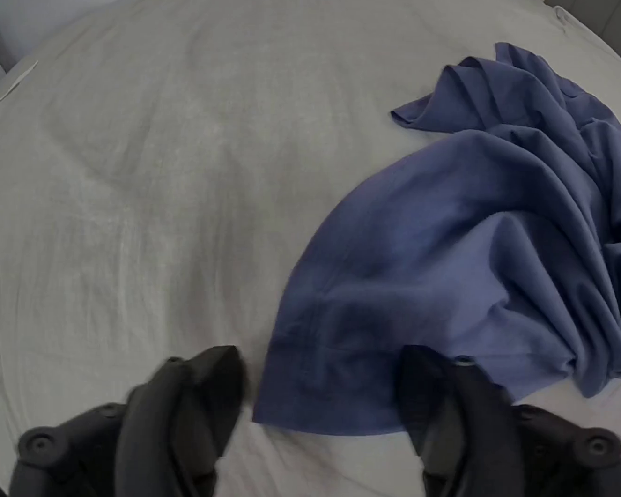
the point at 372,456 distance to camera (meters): 0.092
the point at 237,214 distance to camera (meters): 0.131
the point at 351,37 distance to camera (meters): 0.192
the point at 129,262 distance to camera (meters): 0.123
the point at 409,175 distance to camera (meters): 0.142
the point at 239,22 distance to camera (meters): 0.211
